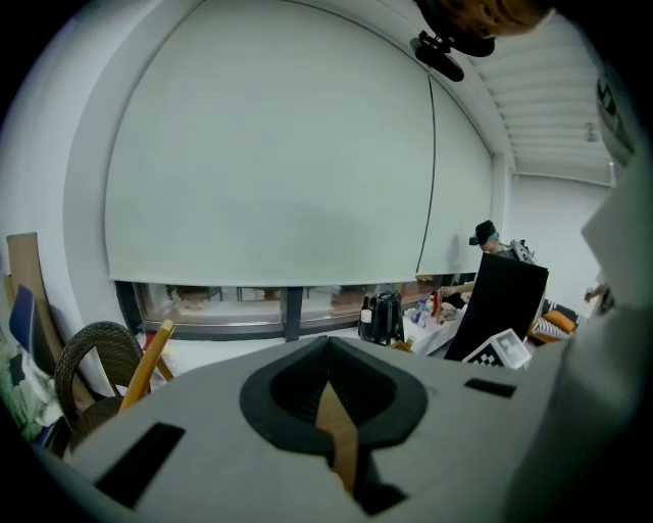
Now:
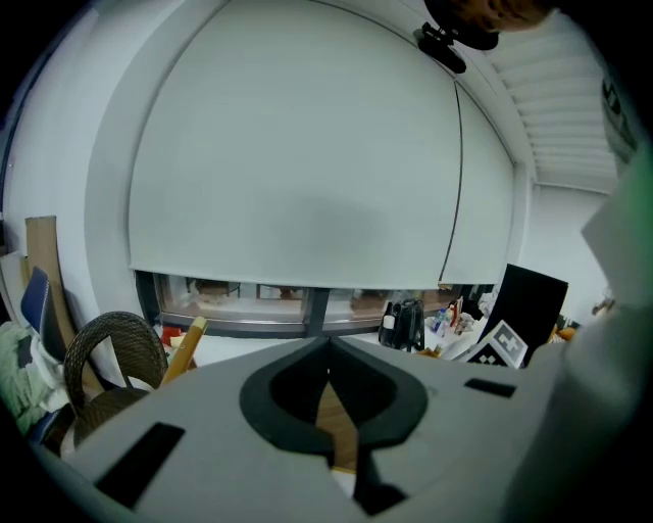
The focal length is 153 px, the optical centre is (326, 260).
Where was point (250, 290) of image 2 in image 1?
[231, 293]
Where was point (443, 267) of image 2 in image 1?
[419, 258]
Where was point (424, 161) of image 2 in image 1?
[394, 156]
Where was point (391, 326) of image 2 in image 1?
[368, 320]
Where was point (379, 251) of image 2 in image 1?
[349, 247]
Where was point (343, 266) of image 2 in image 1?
[314, 263]
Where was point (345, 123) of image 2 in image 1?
[309, 122]
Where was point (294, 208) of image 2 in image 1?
[260, 210]
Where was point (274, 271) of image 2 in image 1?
[246, 273]
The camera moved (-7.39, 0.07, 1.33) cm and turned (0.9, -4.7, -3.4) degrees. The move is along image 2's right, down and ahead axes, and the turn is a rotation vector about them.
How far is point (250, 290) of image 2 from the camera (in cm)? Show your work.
Match in image 1: (231, 293)
Lens distortion: too large to triangulate
Depth ≈ 98.8 cm
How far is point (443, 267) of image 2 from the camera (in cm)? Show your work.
Match in image 1: (419, 258)
Lens distortion: too large to triangulate
Depth ≈ 92.0 cm
